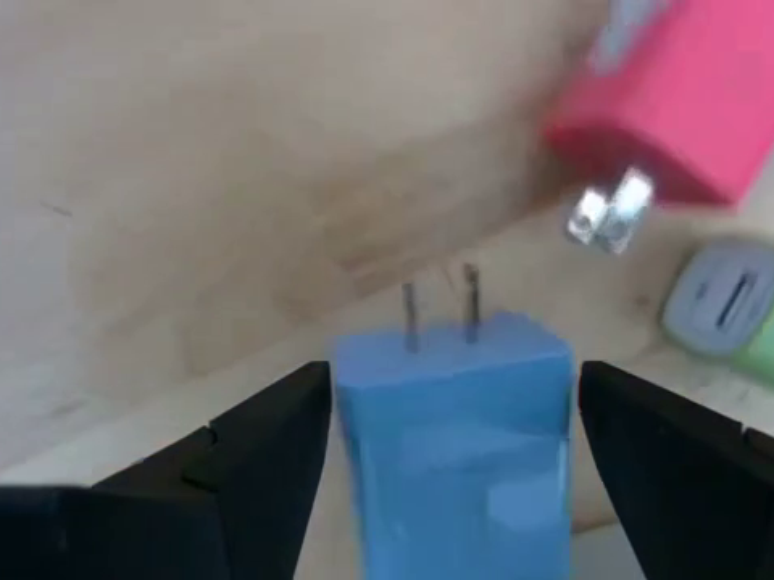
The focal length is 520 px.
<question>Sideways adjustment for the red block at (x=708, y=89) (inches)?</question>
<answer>Right by 1.5 inches.</answer>
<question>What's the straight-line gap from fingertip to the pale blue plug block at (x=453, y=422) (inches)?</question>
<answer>0.7 inches.</answer>
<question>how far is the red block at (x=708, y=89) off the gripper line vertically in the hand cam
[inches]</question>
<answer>Up by 2.2 inches.</answer>
